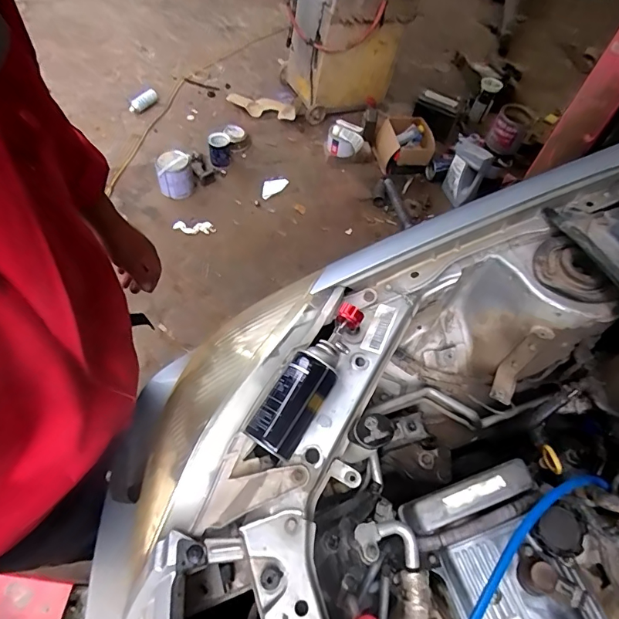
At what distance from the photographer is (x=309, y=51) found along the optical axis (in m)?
2.18

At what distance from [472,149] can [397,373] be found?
163.8cm

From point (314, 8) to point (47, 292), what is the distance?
228.4cm

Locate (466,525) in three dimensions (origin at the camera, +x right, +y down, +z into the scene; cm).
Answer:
(20.2, 27.8, 56.0)

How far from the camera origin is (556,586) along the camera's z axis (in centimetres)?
48.7

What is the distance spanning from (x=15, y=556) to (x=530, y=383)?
2.636ft

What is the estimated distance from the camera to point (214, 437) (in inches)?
21.63

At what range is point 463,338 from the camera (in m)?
0.75

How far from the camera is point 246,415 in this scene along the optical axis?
550mm

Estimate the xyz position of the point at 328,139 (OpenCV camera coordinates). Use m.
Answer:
(0.096, -0.864, 2.207)

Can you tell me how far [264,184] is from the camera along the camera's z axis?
213.7 centimetres

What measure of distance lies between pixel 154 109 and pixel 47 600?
2204 mm

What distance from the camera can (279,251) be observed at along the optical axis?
75.52 inches

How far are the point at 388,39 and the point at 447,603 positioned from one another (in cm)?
239.0

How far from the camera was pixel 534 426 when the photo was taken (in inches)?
27.56

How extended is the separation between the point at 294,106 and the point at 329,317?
85.30 inches

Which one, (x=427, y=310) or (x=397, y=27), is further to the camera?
(x=397, y=27)

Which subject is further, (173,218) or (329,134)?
(329,134)

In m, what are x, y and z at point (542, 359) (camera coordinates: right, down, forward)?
(0.357, 0.076, 0.668)

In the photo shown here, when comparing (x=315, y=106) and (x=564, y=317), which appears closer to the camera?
(x=564, y=317)

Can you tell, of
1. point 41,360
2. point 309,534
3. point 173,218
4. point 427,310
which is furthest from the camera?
point 173,218

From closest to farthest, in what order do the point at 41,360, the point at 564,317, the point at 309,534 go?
the point at 41,360 < the point at 309,534 < the point at 564,317

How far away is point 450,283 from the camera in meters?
0.66
